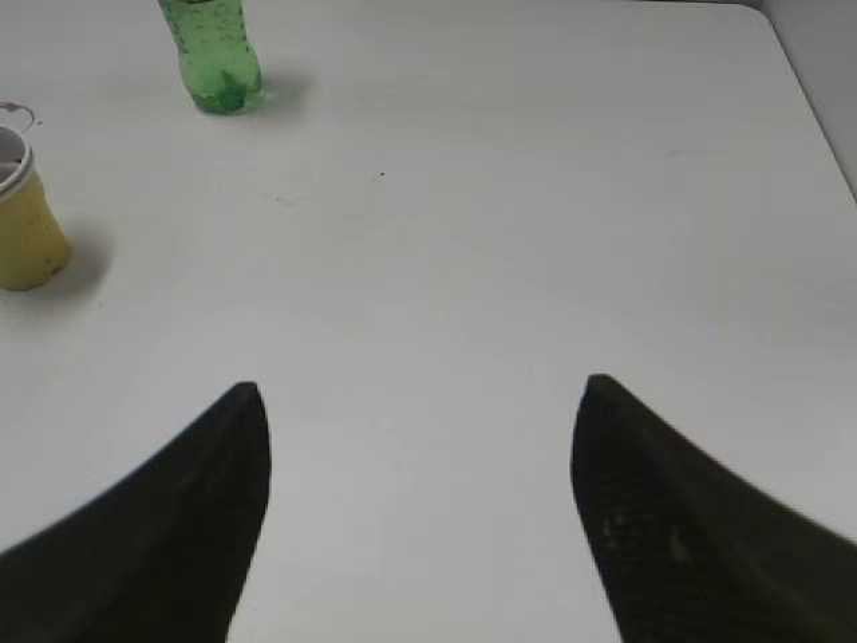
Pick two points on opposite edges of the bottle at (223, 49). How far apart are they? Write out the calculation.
True size ≈ 5.1 cm
Opposite edges: (179, 61), (248, 43)
Apparent size = sqrt((248 - 179)^2 + (61 - 43)^2) = 71 px
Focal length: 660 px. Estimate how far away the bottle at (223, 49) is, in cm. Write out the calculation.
Distance from the camera = focal length * true size / apparent size = 660 * 5.1 / 71 = 47.4 cm
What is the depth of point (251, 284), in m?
0.419
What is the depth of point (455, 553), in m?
0.319
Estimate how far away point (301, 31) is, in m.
0.592
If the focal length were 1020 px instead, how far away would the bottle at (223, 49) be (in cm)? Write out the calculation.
Distance from the camera = focal length * true size / apparent size = 1020 * 5.1 / 71 = 73.3 cm
